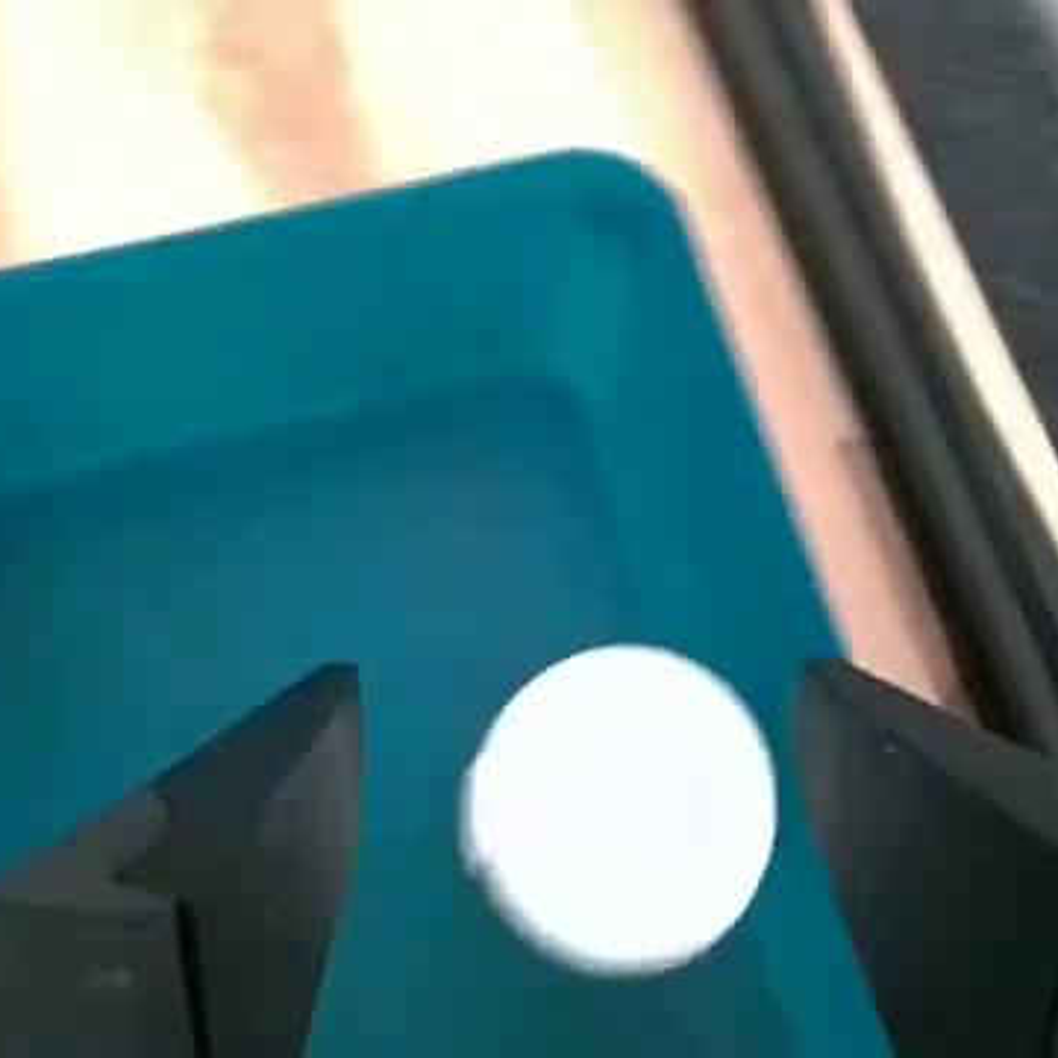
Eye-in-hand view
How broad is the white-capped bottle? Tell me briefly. Just about 4.5 centimetres.
